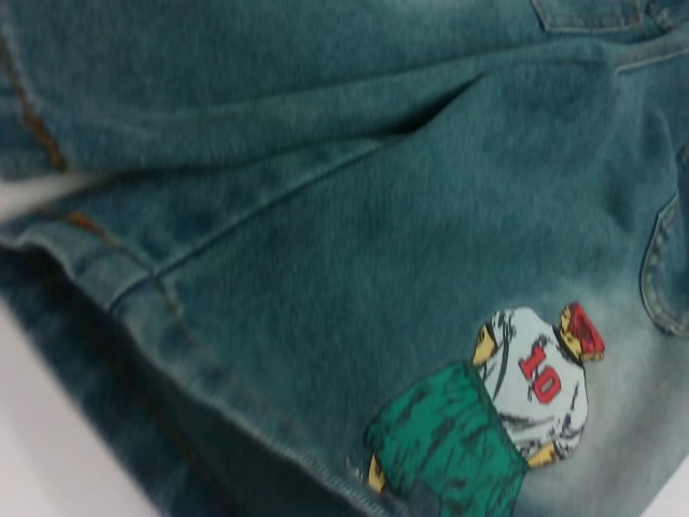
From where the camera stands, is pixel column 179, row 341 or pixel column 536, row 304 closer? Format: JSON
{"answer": "pixel column 179, row 341"}
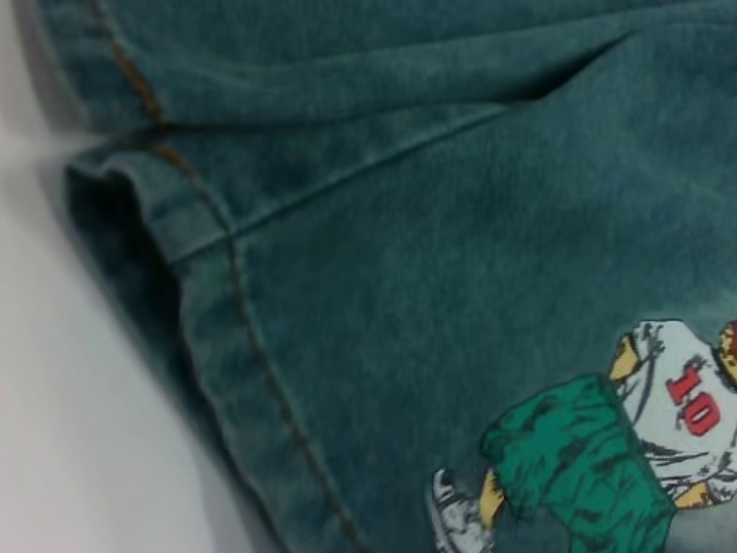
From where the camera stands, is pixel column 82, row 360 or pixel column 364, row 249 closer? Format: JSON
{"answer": "pixel column 82, row 360"}
